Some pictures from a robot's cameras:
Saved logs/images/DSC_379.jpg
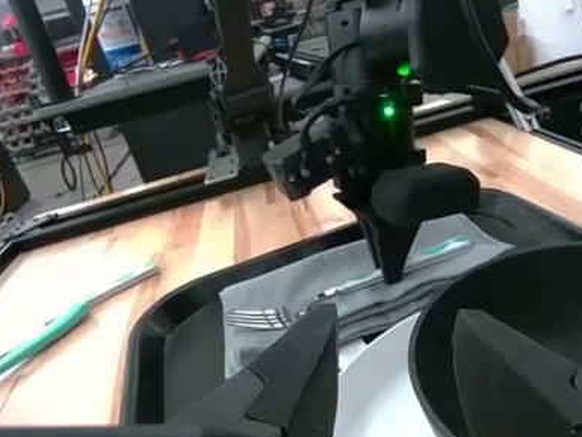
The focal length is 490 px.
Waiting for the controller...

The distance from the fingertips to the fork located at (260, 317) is 289 millimeters.
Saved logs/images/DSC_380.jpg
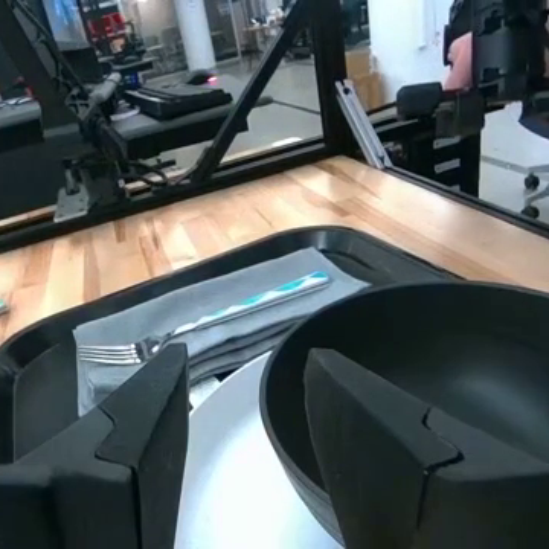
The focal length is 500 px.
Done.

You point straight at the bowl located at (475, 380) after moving 126 millimeters to the right and 77 millimeters down.
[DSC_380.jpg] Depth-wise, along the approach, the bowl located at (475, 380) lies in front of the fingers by 118 millimeters.
